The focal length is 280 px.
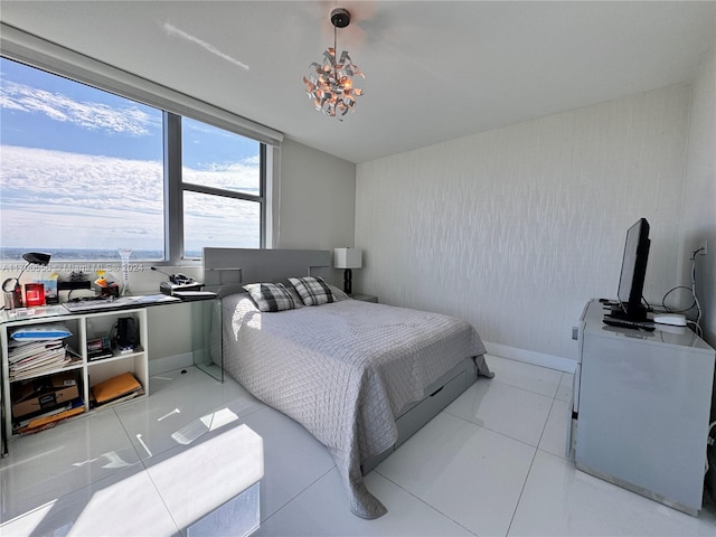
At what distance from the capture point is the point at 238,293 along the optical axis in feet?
9.45

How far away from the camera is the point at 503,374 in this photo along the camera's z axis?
269cm

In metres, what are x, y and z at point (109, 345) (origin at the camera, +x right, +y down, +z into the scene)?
(-1.88, 0.58, 2.14)

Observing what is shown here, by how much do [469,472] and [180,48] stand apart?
311cm

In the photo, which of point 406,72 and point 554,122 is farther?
point 554,122

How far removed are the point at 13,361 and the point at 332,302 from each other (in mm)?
2266

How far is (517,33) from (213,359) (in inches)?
135

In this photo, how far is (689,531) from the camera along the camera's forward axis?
1.19 meters

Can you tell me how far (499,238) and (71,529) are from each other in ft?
11.6

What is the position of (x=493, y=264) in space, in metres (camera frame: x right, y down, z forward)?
(1.48, -0.04, 3.09)

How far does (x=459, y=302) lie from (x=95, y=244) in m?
3.52

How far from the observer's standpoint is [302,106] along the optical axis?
103 inches

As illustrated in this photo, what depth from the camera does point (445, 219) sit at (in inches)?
134

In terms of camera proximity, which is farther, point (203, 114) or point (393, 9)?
point (203, 114)

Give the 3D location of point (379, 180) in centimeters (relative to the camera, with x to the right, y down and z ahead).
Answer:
(31, -125, 404)

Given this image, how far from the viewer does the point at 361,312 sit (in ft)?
8.77

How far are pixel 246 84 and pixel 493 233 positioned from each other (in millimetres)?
2720

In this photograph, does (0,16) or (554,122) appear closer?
(0,16)

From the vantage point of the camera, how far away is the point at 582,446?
150 cm

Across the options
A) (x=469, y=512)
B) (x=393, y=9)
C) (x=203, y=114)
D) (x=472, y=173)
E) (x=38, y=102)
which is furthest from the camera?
(x=472, y=173)

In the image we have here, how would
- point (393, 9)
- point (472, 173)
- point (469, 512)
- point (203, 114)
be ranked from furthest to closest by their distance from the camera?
point (472, 173) → point (203, 114) → point (393, 9) → point (469, 512)

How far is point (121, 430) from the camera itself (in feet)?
5.84

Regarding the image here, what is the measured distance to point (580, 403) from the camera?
151 cm
